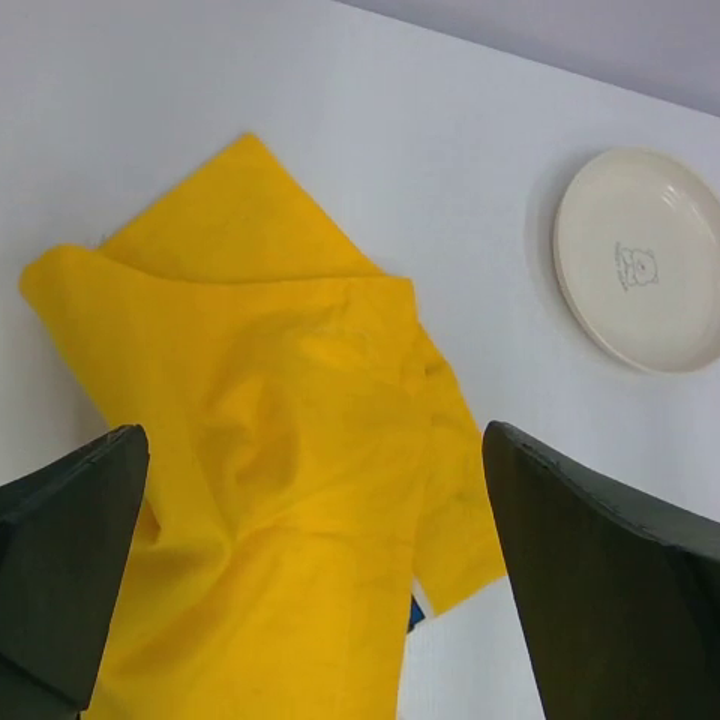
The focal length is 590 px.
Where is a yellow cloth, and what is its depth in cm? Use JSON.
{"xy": [230, 326], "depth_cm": 40.0}
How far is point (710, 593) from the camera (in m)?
0.06
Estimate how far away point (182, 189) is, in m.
0.41
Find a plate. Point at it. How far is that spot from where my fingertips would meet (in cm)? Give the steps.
Where the fingertips would meet: pixel (313, 436), depth ≈ 14.9 cm
Plate: pixel (650, 255), depth ≈ 51.8 cm
Forward = object depth - fingertip depth = 51.8 - 14.9 = 36.9 cm
Right of the fingertips ≈ 30.3 cm
Down from the fingertips ≈ -11.3 cm
Straight-line distance = sqrt(forward^2 + right^2 + down^2) = sqrt(36.9^2 + 30.3^2 + (-11.3)^2) = 49.1 cm
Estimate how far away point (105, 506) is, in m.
0.12
